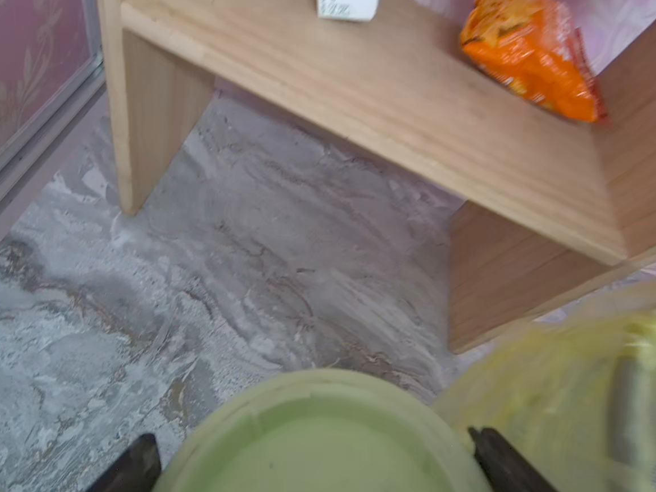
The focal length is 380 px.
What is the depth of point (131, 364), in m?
0.323
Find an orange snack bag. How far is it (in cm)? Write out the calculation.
Pixel: (521, 41)
Edges: (518, 94), (562, 3)
Apparent size = sqrt((562 - 518)^2 + (94 - 3)^2) = 101 px
Actual size ≈ 8.5 cm
Depth = focal length * actual size / apparent size = 380 * 8.5 / 101 = 32.0 cm
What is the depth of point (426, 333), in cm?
44.4
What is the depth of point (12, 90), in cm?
41.1
